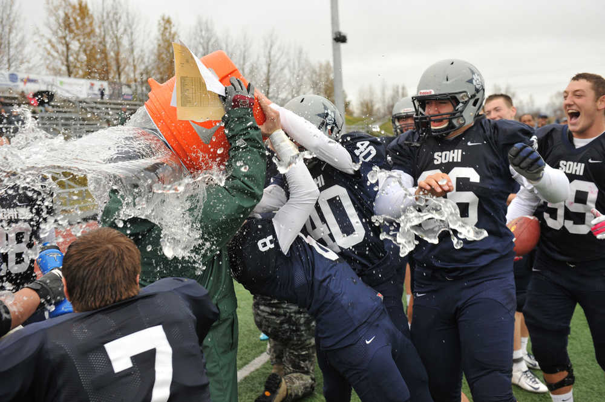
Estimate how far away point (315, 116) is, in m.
2.717
